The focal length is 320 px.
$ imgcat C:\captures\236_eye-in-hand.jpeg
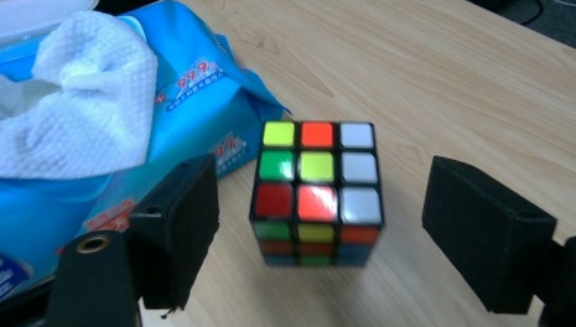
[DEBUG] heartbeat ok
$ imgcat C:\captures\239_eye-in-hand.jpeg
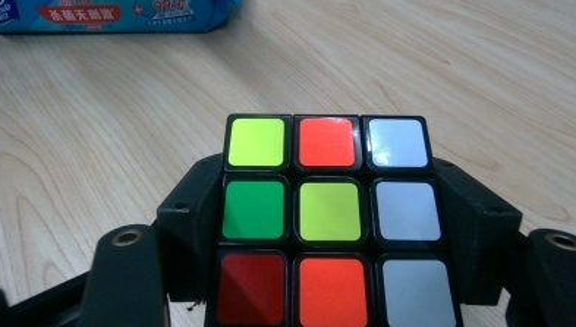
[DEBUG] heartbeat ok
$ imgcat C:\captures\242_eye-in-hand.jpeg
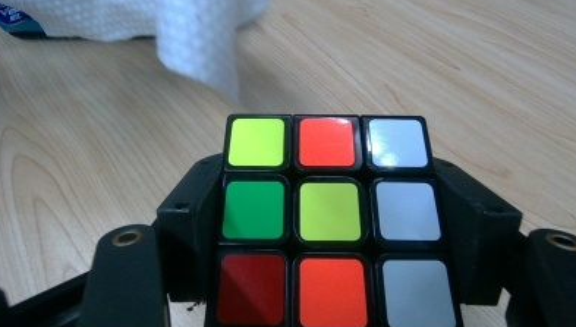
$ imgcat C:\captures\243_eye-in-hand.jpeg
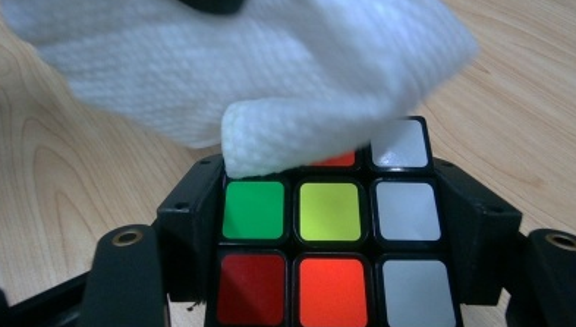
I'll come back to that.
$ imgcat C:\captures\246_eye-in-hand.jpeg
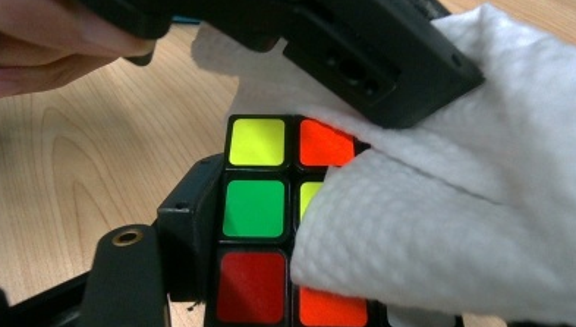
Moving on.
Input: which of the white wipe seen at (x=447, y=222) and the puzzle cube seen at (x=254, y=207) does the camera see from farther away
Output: the puzzle cube
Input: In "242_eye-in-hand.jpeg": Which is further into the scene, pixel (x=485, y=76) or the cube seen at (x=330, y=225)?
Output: pixel (x=485, y=76)
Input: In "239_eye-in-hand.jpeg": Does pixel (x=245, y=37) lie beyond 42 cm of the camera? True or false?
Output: false
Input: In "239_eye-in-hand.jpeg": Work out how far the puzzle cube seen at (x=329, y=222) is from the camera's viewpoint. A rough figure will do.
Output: about 8 cm
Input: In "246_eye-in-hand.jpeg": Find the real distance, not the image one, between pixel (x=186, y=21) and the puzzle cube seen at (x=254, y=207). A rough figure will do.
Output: about 23 cm
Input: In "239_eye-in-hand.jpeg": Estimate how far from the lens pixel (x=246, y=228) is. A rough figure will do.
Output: about 8 cm
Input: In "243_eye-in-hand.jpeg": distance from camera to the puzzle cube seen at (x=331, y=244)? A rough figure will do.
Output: about 8 cm
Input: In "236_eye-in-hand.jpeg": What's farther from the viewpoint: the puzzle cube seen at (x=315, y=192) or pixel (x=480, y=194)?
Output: the puzzle cube seen at (x=315, y=192)
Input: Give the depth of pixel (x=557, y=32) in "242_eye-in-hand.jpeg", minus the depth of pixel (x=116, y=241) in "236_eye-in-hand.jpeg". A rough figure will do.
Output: 20 cm
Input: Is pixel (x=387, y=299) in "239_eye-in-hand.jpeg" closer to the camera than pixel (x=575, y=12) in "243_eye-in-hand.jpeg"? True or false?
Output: true
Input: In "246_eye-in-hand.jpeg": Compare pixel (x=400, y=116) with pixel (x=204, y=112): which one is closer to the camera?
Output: pixel (x=400, y=116)
